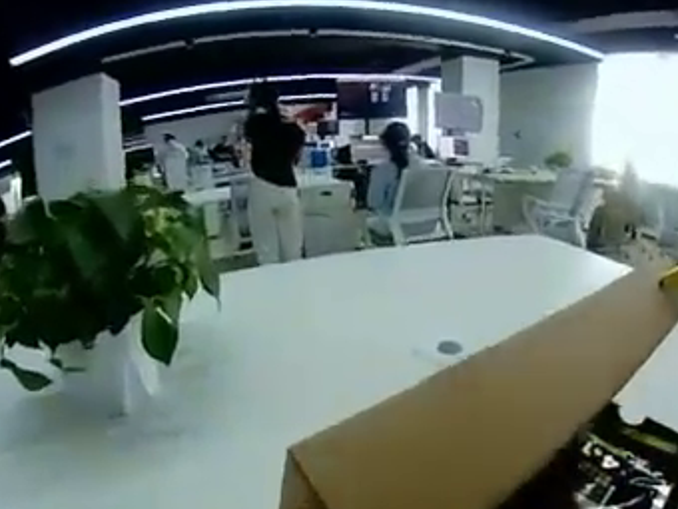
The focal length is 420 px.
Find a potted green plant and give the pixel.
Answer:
[88, 286]

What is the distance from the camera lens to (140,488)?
35.1 cm

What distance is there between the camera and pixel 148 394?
0.510 m

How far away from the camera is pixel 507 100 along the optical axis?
219.36 inches

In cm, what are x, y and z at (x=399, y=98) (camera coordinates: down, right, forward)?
(-126.5, 44.2, 319.7)

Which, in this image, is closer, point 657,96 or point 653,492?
point 653,492

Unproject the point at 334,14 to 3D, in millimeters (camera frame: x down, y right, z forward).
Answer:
(-2698, -160, 4163)

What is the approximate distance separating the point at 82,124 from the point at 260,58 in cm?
250.7

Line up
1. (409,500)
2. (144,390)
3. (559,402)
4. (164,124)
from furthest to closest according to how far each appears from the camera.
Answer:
1. (164,124)
2. (144,390)
3. (559,402)
4. (409,500)

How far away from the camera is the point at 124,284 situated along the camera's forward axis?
42.8 cm

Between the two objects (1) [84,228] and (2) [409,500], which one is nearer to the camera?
(2) [409,500]

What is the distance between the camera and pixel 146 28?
373.9 centimetres

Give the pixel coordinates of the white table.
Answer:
[48, 496]

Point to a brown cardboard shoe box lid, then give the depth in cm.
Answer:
[487, 416], 9.5 cm

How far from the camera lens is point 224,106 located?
5980 mm

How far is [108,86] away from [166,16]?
5.914 feet

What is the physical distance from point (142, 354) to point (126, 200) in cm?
20.8

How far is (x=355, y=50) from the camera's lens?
5445 mm

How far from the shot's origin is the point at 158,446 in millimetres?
418

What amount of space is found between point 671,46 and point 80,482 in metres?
5.267
